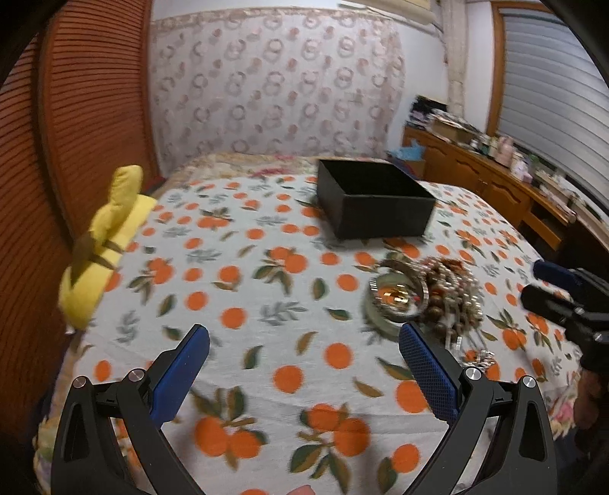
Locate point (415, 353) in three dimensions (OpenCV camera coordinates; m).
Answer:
(0.049, 0.042, 0.089)

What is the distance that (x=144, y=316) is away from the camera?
0.559 feet

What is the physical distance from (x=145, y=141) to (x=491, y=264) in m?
1.393

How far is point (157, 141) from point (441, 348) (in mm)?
2441

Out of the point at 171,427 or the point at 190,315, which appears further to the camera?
the point at 190,315

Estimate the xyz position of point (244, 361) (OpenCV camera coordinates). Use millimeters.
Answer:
(-43, 73, 152)

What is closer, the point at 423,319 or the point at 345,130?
the point at 423,319

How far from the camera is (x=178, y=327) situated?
16.8 cm

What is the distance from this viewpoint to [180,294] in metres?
0.194

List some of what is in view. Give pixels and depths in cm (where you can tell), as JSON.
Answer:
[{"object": "yellow plush toy", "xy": [102, 243]}, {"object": "wooden dresser", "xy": [495, 182], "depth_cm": 107.6}, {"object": "black box", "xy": [373, 201], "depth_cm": 23.6}]

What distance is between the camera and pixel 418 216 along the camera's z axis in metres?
0.259

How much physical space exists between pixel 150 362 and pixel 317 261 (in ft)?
0.601

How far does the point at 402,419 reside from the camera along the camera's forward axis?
0.397 feet

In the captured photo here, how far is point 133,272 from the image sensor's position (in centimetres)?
20.8

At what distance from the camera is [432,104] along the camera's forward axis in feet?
5.191

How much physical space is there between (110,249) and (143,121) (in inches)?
35.63

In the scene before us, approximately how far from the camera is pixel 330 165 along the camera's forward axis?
0.327 m

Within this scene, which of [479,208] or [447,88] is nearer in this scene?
[479,208]
